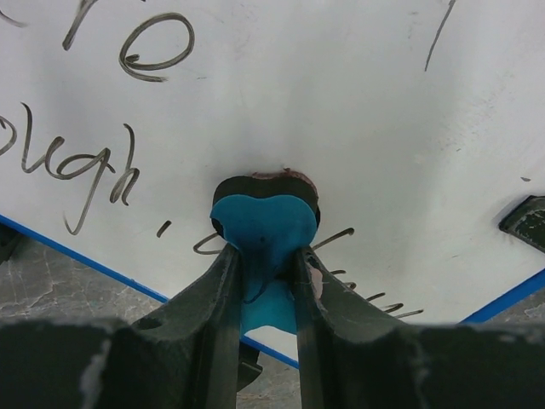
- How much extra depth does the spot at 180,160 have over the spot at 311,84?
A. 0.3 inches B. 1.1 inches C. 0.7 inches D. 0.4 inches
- B.
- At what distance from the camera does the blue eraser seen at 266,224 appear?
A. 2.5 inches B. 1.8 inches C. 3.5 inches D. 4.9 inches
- D.
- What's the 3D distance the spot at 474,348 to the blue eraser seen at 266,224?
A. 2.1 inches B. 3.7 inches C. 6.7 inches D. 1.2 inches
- B.
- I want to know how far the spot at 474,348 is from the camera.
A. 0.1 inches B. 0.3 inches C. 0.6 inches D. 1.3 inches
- D.
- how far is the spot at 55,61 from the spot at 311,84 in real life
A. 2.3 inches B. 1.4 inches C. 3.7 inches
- C.
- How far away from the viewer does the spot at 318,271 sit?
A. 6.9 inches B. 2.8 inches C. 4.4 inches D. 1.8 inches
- C.
